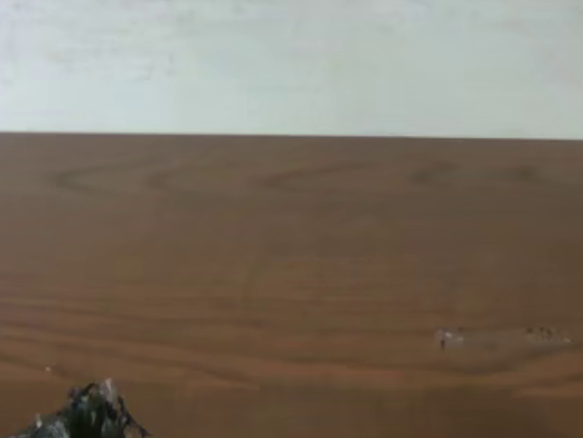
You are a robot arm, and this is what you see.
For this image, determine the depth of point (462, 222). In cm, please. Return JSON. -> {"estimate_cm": 45.9}
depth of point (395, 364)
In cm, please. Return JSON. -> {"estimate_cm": 33.5}
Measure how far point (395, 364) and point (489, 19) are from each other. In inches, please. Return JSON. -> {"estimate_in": 14.2}
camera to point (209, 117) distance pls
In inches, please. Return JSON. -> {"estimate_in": 25.3}
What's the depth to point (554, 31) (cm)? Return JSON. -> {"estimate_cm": 52.8}
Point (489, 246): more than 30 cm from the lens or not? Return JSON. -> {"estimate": true}
